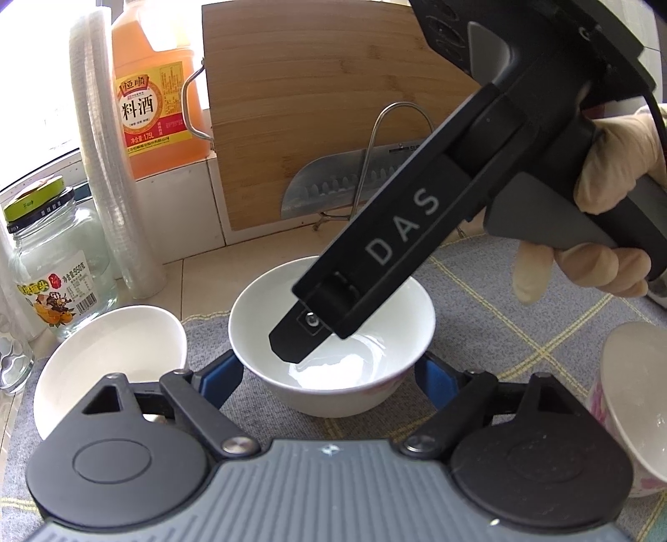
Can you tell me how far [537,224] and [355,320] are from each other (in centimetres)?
7.6

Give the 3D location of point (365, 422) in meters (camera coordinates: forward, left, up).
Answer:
(0.159, -0.020, -0.080)

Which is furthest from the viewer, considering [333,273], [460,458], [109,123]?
[109,123]

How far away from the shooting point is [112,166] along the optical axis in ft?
0.705

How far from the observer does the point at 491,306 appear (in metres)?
0.230

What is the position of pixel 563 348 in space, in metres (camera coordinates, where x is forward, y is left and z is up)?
(0.180, -0.175, -0.052)

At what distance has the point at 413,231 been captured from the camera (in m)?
0.067

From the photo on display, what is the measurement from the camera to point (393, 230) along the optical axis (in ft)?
0.220

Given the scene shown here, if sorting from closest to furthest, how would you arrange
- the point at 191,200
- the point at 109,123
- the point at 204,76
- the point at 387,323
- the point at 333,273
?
1. the point at 333,273
2. the point at 387,323
3. the point at 109,123
4. the point at 204,76
5. the point at 191,200

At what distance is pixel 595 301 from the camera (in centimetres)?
21.4

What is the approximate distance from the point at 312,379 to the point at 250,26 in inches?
12.53

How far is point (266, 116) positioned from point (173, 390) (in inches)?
9.55

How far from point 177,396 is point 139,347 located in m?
0.125

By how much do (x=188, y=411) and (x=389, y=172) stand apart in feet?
0.881

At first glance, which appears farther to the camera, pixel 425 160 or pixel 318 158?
pixel 318 158

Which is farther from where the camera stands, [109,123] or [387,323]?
[109,123]

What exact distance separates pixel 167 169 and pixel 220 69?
12.5cm

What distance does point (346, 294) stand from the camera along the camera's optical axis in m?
0.072

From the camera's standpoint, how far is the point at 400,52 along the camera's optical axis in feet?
0.902

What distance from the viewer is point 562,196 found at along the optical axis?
81 mm

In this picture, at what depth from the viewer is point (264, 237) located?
36.8 cm

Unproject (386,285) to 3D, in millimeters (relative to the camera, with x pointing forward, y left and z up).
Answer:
(70, -13, -1)

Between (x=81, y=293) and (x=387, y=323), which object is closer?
(x=387, y=323)
